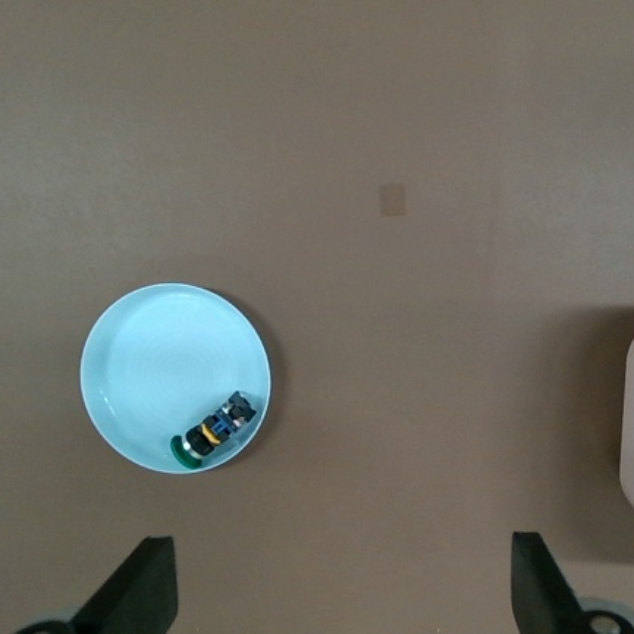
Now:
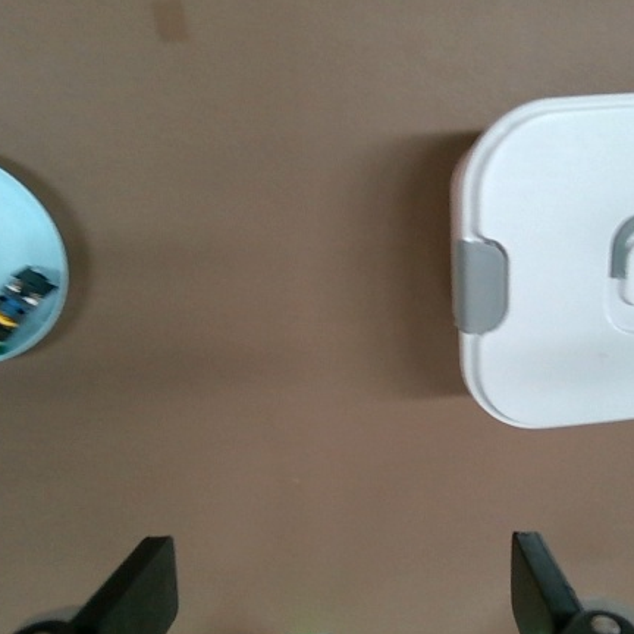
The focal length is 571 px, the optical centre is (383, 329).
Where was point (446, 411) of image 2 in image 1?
[602, 579]
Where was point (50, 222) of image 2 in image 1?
[264, 356]
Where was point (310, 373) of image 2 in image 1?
[469, 521]
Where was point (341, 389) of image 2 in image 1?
[497, 541]
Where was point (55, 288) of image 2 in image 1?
[255, 414]
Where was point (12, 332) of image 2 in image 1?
[214, 448]
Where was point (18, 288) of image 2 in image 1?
[228, 410]
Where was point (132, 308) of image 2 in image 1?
[316, 439]
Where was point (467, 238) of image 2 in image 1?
out of view
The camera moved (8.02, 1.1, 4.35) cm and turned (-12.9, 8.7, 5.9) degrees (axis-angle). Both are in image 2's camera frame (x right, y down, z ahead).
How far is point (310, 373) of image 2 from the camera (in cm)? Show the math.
Match in image 1: (469, 521)
Lens distortion: small
Without the rotation = (469, 521) rotated by (12.9, -8.7, -5.9) degrees = (391, 380)
Disparity in x = 391 - 310 = 81 px
Pixels from centre = 391 - 383 = 8 px
Depth = (focal length · move right - pixels from centre · move ahead) / disparity = (571 · 8.02 - 8 · 4.35) / 81 = (4579.42 - 34.8) / 81 = 4544.62 / 81 = 56.1 cm
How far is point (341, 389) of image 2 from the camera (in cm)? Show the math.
Match in image 1: (497, 541)
Lens distortion: small
Without the rotation = (497, 541) rotated by (12.9, -8.7, -5.9) degrees = (418, 394)
Disparity in x = 418 - 341 = 77 px
Pixels from centre = 418 - 383 = 35 px
Depth = (focal length · move right - pixels from centre · move ahead) / disparity = (571 · 8.02 - 35 · 4.35) / 77 = (4579.42 - 152.25) / 77 = 4427.17 / 77 = 57.5 cm
